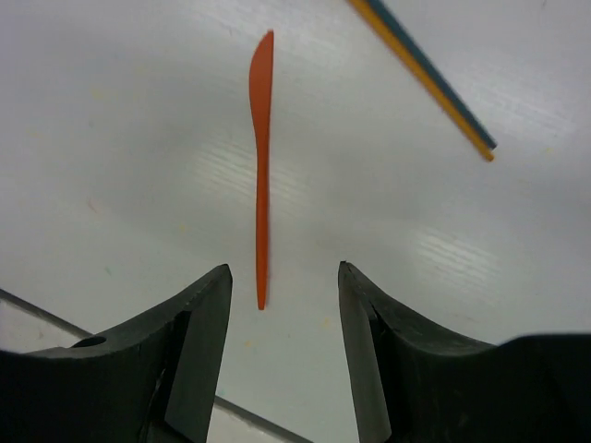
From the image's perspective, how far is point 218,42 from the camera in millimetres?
224

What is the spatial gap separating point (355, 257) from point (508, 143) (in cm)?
11.5

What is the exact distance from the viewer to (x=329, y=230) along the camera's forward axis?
0.813 feet

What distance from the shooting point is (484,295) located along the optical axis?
0.787ft

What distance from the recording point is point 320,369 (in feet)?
0.939

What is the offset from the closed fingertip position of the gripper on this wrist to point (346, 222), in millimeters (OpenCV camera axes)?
(38, -20, 94)

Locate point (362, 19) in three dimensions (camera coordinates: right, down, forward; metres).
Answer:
(0.037, -0.115, 0.203)

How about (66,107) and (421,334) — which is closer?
(421,334)

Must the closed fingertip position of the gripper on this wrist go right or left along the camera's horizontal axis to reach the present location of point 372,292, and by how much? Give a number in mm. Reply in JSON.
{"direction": "right", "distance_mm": 28}

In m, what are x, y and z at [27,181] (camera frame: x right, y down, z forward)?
(-0.216, -0.034, 0.288)

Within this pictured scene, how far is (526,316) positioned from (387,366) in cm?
22.1

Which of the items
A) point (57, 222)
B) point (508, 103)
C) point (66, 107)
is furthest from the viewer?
point (57, 222)

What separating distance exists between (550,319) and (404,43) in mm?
198

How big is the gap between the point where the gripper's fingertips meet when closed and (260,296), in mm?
132

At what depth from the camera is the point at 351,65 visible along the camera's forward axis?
0.697 ft

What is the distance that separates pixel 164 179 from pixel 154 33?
95mm

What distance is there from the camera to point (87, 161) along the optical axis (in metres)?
0.271

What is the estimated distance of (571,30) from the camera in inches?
7.31

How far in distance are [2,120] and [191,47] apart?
168mm

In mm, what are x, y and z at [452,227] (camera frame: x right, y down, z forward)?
(98, 2, 230)

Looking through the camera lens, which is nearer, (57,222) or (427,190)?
(427,190)

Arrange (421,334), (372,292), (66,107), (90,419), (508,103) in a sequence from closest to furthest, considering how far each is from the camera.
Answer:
(90,419) → (421,334) → (372,292) → (508,103) → (66,107)

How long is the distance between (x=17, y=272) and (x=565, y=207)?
42.6 centimetres

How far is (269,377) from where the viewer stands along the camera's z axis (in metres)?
0.300

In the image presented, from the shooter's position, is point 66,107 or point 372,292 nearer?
point 372,292

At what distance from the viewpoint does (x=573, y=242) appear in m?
0.218

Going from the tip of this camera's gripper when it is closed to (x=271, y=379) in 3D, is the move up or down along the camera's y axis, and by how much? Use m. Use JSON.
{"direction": "down", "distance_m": 0.109}
